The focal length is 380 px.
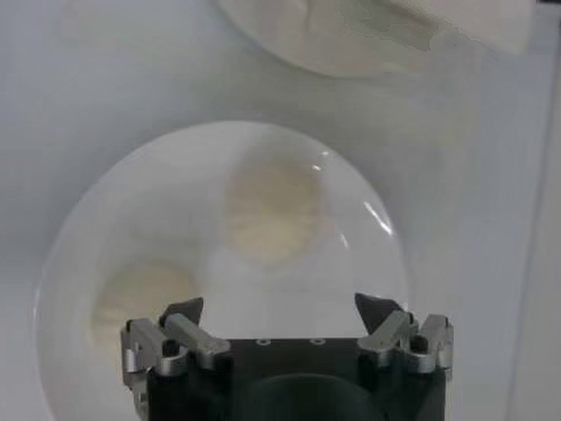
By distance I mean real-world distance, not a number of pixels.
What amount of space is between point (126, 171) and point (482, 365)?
16.58 inches

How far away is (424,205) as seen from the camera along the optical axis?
39.3cm

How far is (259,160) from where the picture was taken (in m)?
0.317

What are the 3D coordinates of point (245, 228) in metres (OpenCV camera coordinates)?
(-0.031, 0.015, 0.321)

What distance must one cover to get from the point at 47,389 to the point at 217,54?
29.1cm

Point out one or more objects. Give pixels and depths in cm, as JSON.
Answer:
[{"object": "plate", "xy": [126, 216], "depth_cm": 28.2}]

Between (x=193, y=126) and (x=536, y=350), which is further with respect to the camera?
(x=536, y=350)

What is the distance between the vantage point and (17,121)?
26.6cm

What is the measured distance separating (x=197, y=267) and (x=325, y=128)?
17.1cm

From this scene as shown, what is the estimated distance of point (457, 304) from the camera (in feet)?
1.339

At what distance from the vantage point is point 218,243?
0.314m

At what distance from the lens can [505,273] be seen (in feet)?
1.418

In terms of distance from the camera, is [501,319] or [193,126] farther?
[501,319]

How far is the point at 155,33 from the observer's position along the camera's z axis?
30.0 cm

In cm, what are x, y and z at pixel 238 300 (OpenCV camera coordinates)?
(-3.7, 7.7, 32.1)

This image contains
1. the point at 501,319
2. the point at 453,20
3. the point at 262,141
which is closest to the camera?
the point at 453,20

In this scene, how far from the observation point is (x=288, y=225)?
33.5cm

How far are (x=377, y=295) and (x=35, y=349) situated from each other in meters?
0.283
